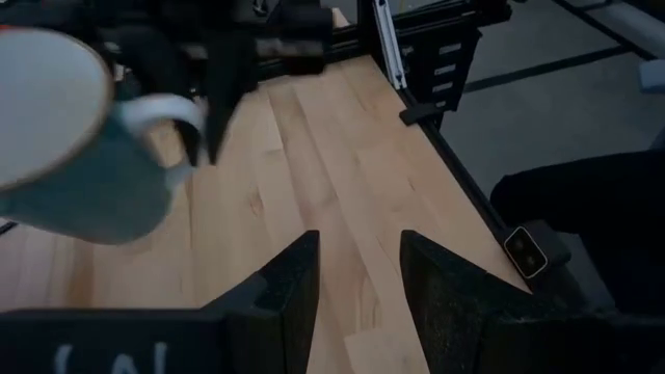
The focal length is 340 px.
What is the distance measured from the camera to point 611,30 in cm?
202.0

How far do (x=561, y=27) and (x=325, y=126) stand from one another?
233.0cm

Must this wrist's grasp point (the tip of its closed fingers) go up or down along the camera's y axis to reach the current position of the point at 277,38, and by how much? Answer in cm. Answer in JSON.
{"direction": "up", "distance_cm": 12.0}

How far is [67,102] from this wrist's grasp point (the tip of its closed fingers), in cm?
14.5

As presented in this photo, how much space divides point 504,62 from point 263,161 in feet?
6.31

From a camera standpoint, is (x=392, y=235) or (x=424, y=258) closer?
(x=424, y=258)

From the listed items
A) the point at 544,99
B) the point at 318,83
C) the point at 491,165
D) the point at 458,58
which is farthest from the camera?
the point at 544,99

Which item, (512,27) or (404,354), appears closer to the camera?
(404,354)

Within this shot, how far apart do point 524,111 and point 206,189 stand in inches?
66.86

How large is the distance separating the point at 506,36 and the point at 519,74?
0.39 metres

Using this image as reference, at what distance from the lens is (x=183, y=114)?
7.09 inches

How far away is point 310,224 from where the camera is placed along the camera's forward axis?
404 mm

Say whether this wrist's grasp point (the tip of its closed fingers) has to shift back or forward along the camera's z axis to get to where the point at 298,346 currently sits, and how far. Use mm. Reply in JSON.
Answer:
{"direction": "back", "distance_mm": 36}

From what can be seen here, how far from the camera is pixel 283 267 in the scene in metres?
0.08

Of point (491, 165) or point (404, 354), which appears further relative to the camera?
point (491, 165)

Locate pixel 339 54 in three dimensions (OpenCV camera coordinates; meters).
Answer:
(0.008, -0.238, 0.588)

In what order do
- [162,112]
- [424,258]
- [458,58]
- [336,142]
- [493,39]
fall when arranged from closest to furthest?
[424,258], [162,112], [336,142], [458,58], [493,39]

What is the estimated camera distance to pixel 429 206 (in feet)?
1.34

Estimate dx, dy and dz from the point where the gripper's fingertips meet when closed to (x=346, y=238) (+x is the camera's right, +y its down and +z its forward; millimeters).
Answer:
(4, 37, 281)

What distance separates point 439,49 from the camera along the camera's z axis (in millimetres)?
628

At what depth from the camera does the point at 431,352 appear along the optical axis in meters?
0.08

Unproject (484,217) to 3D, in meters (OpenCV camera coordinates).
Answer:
(0.176, 0.032, 0.394)

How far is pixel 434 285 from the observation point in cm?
7.9

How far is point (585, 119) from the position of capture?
5.266ft

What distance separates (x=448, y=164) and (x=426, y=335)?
38.7cm

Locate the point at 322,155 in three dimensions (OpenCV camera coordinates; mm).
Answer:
(-17, -49, 467)

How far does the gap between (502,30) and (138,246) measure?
2.39 metres
